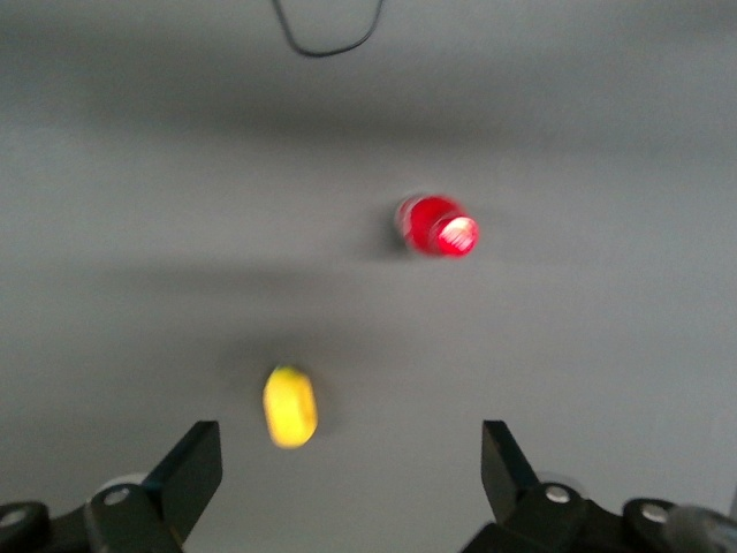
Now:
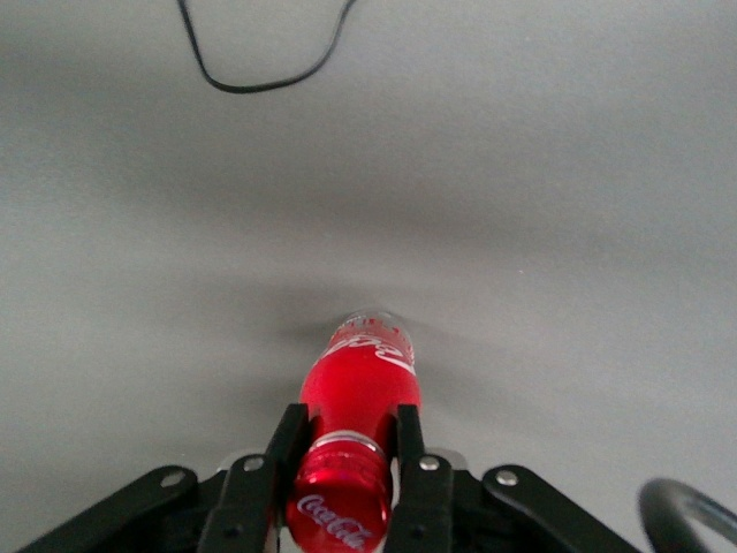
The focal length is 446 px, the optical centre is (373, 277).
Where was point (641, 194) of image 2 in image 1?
[572, 106]
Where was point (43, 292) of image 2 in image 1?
[197, 200]
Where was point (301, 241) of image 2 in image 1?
[365, 152]
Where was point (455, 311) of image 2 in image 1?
[463, 189]
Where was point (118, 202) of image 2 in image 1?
[242, 135]
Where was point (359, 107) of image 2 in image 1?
[396, 61]
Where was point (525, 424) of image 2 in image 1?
[509, 256]
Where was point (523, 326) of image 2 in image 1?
[505, 195]
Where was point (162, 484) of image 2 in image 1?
on the gripper
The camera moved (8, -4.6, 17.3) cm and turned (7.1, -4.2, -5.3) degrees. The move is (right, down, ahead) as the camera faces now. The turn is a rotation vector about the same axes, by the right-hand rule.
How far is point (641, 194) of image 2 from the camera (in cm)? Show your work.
Match in image 1: (572, 106)
Lens distortion: small
With the camera's turn undone = (572, 106) rotated by (-7.1, 4.2, 5.3) degrees = (617, 182)
Parallax in x = 617 - 641 = -24 px
Pixels from centre = 617 - 373 = 244 px
Depth = (focal length × move right - pixels from centre × move ahead) / parallax = (446 × 8 - 244 × 17.3) / (-24) = (3568 - 4221.2) / (-24) = -653.2 / (-24) = 27.2 cm
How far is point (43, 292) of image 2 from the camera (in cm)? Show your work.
Match in image 1: (197, 200)
Lens distortion: small
With the camera's turn undone = (197, 200) rotated by (-7.1, 4.2, 5.3) degrees = (241, 243)
Parallax in x = 241 - 43 = 198 px
Pixels from centre = 241 - 373 = -132 px
Depth = (focal length × move right - pixels from centre × move ahead) / parallax = (446 × 8 - (-132) × 17.3) / 198 = (3568 - (-2283.6)) / 198 = 5851.6 / 198 = 29.6 cm
